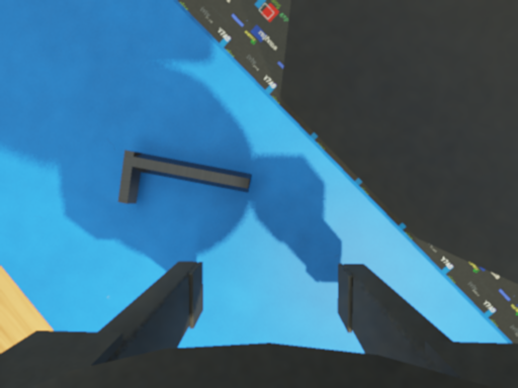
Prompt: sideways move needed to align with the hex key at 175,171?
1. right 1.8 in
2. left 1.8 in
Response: 2.

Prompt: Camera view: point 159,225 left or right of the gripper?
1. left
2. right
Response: 1.

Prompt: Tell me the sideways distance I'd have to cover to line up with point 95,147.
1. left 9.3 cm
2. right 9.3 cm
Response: 1.

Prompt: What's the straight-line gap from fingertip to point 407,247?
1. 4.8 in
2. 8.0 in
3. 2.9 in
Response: 3.

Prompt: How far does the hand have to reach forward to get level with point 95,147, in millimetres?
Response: 15 mm

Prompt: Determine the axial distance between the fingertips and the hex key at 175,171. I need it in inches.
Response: 0.3 in

